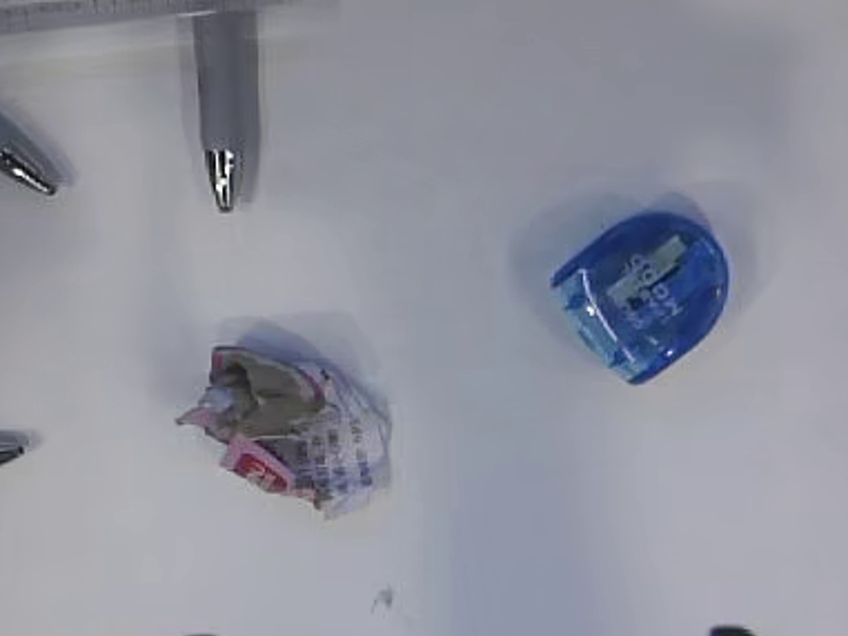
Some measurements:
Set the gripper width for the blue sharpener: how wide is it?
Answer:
40mm
